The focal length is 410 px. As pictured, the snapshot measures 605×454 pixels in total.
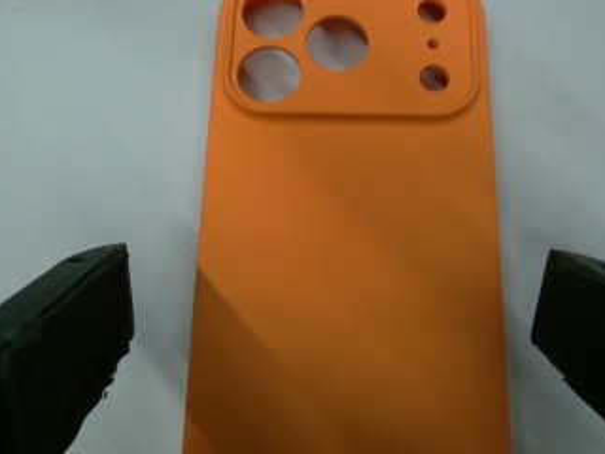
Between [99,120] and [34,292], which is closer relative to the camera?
[34,292]

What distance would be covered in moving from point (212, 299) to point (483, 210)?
6.9 cm

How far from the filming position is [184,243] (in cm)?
11.4

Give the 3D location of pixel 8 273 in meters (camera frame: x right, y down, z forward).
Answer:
(-0.084, 0.013, 0.114)

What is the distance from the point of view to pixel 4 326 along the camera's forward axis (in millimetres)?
56

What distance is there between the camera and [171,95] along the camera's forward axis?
0.124 metres

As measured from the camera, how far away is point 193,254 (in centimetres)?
11.3

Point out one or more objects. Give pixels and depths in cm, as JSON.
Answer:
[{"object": "orange phone case", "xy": [348, 263], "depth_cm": 9.9}]

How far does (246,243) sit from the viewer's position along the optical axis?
10.1 cm

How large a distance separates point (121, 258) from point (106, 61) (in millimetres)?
79

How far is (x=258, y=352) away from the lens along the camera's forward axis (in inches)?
3.78

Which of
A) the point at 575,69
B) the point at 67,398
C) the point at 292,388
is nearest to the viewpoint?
the point at 67,398

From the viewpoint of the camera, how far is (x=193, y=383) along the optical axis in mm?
95

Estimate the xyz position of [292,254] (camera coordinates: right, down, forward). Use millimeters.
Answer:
(-3, 7, 100)

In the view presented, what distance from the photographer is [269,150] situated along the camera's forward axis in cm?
10.6

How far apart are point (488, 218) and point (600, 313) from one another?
0.111 feet

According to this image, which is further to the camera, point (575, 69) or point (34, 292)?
point (575, 69)
